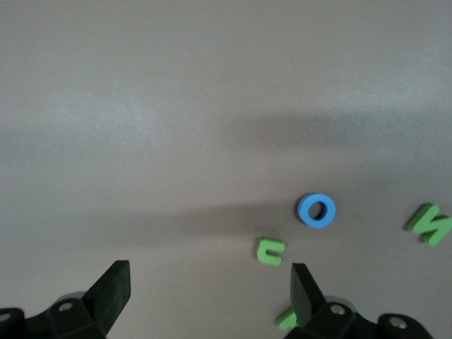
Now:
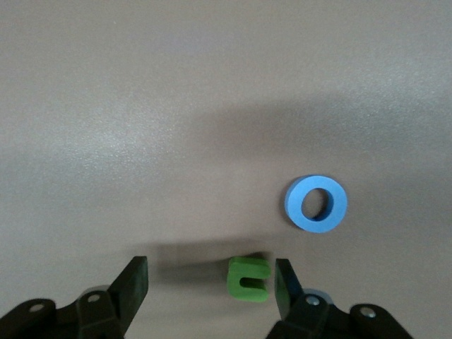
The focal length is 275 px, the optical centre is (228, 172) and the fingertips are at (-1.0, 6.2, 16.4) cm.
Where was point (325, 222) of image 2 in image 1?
[321, 221]
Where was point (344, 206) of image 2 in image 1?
[333, 213]
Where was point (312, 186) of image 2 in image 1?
[316, 199]
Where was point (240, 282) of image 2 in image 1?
[265, 253]
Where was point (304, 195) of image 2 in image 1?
[311, 205]
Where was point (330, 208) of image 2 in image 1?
[324, 214]
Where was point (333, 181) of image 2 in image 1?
[329, 197]
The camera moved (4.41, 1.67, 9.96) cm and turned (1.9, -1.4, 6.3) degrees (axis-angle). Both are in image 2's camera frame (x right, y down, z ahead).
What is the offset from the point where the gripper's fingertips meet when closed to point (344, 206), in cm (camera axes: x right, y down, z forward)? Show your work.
Same point in image 1: (333, 213)
Lens distortion: small
Corrected for the turn = (333, 213) rotated by (-1.9, 1.4, -6.3) degrees = (346, 210)
Disparity in y = 210 − 206 = 4 px, too small to triangulate
Estimated depth ≈ 14.9 cm
Right of the camera = (x − centre x) × depth / focal length = (344 − 228) × 14.9 / 275 = 6.3 cm
Down from the camera = (y − centre y) × depth / focal length = (206 − 172) × 14.9 / 275 = 1.8 cm
Offset = (right, down, depth) − fingertips = (6.3, 1.8, 14.9) − (-1.0, 6.2, 16.4) = (7.3, -4.4, -1.5) cm
Would the fingertips close on that exact spot? no
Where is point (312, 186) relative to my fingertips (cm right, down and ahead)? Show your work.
Same point in image 1: (316, 199)
Lens distortion: small
Corrected for the turn = (316, 199) rotated by (-1.9, 1.4, -6.3) degrees = (327, 198)
Disparity in x = 327 − 312 = 15 px
Pixels from centre = 327 − 228 = 99 px
Depth = (focal length × move right − pixels from centre × move ahead) / disparity = (275 × 4.41 − 99 × 9.96) / 15 = (1212.75 − 986.04) / 15 = 226.71 / 15 = 15.1 cm
Right of the camera = (x − centre x) × depth / focal length = (312 − 228) × 15.1 / 275 = 4.6 cm
Down from the camera = (y − centre y) × depth / focal length = (186 − 172) × 15.1 / 275 = 0.8 cm
Offset = (right, down, depth) − fingertips = (4.6, 0.8, 15.1) − (-1.0, 6.2, 16.4) = (5.6, -5.4, -1.3) cm
Would the fingertips close on that exact spot? no
